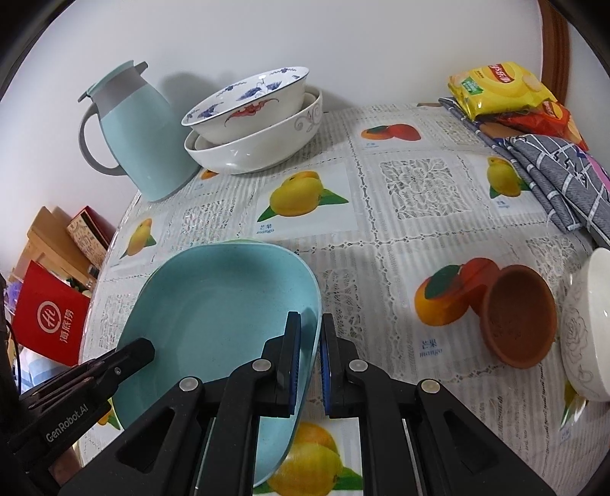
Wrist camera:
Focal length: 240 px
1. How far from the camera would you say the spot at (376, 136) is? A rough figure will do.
Roughly 28 centimetres
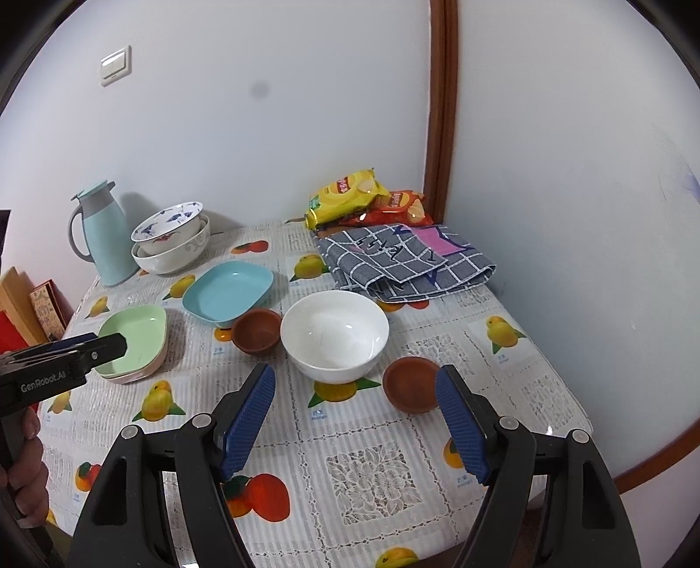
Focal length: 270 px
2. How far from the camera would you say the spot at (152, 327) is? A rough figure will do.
Roughly 35 centimetres
